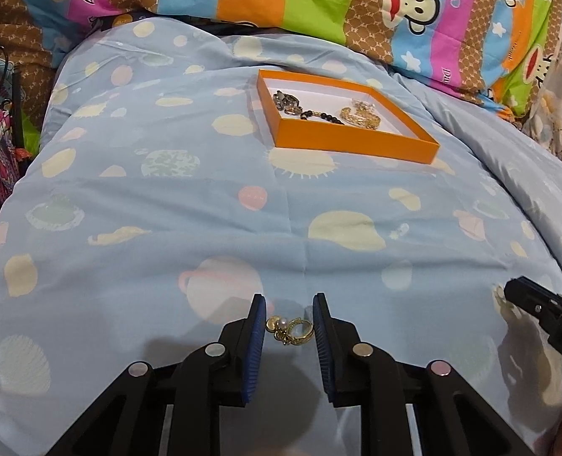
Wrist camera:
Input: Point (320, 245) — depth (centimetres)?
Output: About 16.5 centimetres.
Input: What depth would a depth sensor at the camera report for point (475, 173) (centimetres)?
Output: I'd estimate 30.5 centimetres.
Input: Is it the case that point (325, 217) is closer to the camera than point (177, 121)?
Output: Yes
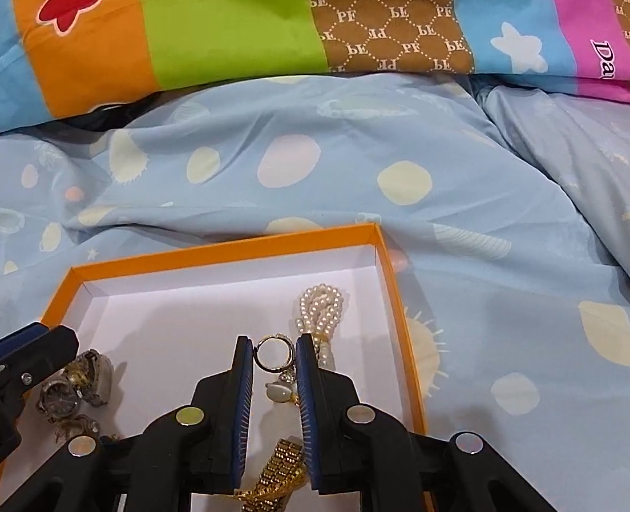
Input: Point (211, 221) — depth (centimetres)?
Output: About 20.5 centimetres.
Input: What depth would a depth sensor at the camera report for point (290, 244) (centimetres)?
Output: I'd estimate 19.5 centimetres.
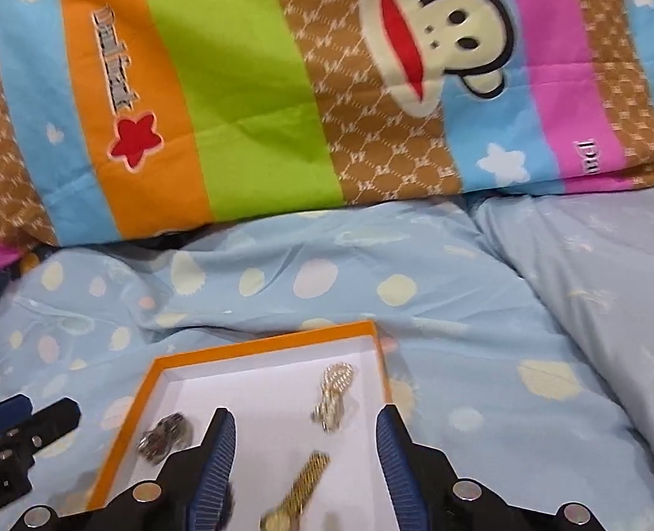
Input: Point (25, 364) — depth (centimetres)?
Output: About 44.7 centimetres.
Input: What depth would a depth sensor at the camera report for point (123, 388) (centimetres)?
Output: I'd estimate 33.0 centimetres.
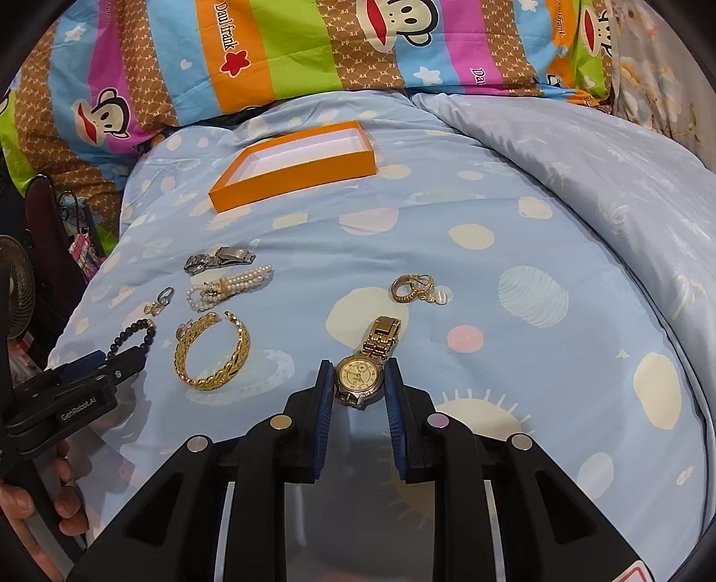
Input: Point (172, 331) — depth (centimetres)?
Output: About 18.1 centimetres.
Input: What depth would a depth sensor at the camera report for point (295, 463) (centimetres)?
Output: I'd estimate 6.2 centimetres.
